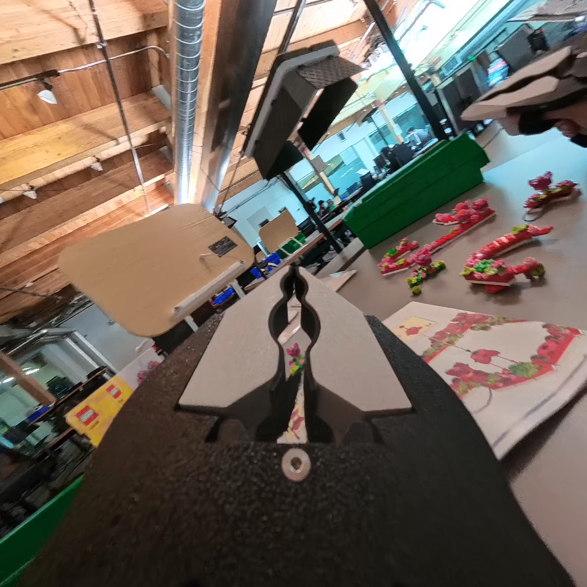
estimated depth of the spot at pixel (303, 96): 0.488 meters
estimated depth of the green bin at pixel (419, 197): 0.531 meters
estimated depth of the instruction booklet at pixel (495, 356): 0.168 meters
